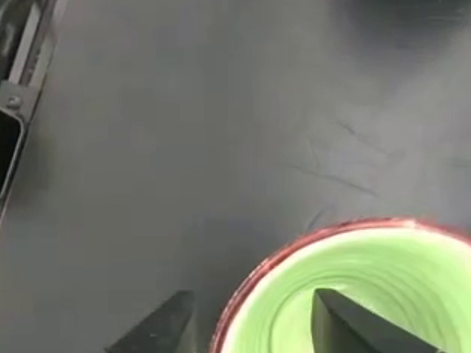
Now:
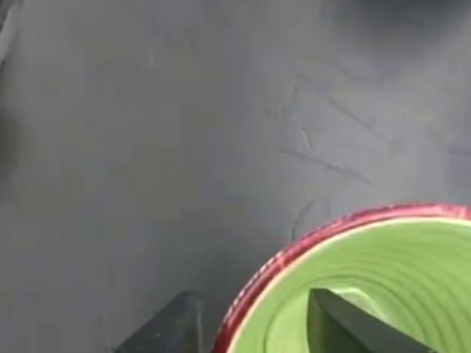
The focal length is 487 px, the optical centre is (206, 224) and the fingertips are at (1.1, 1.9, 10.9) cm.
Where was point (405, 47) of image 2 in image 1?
[402, 68]
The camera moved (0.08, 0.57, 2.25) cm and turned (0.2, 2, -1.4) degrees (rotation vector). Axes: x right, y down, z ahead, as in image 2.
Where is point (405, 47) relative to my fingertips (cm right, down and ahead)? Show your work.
Match in image 1: (402, 68)
Lens distortion: small
With the camera's turn undone = (402, 68) rotated by (-0.2, -2, 1.4) degrees = (386, 77)
Parallax in y = 77 - 47 = 30 px
Pixels from centre = 77 - 224 = -147 px
Depth = (focal length * move down - pixels from centre * move ahead) / parallax = (487 * 0.57 - (-147) * 2.25) / 30 = (277.59 - (-330.75)) / 30 = 608.34 / 30 = 20.3 cm
Right of the camera = (x - centre x) * depth / focal length = (405 - 206) * 20.3 / 487 = 8.3 cm
Down from the camera = (y - centre y) * depth / focal length = (47 - 224) * 20.3 / 487 = -7.4 cm
From the fingertips = (right, down, depth) - fingertips = (8.3, -7.4, 20.3) - (1.1, 1.9, 10.9) = (7.2, -9.3, 9.4) cm
If I closed now, would that point be between the fingertips? no
